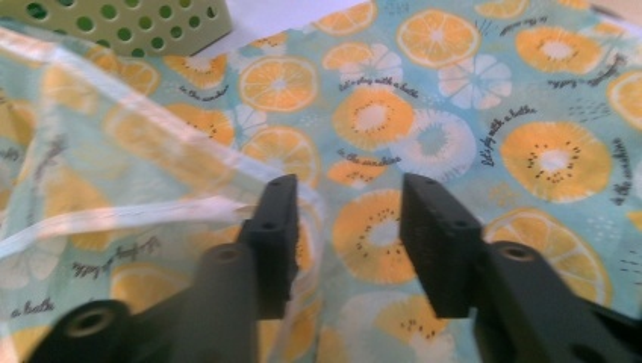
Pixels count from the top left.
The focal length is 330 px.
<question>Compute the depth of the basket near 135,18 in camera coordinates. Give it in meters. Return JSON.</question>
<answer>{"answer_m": 0.207}</answer>
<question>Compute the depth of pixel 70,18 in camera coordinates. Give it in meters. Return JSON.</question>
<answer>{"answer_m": 0.186}</answer>
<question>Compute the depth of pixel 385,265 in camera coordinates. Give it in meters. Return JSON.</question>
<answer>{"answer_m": 0.148}</answer>
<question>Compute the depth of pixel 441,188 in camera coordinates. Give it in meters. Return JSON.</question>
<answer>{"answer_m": 0.090}</answer>
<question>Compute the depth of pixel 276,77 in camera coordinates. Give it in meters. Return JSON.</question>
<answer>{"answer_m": 0.218}</answer>
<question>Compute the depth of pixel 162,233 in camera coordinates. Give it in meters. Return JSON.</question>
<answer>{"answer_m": 0.136}</answer>
